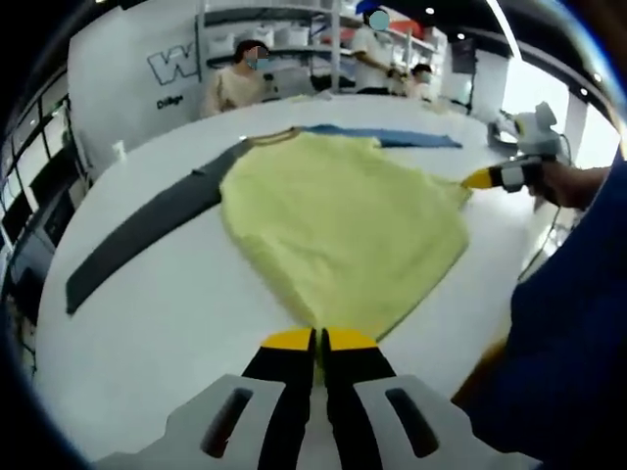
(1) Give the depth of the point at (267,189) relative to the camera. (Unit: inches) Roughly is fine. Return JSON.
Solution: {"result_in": 9}
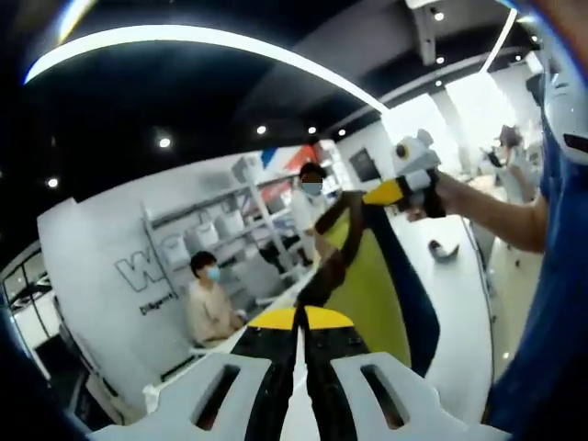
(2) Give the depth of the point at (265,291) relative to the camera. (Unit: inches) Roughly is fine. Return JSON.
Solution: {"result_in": 73}
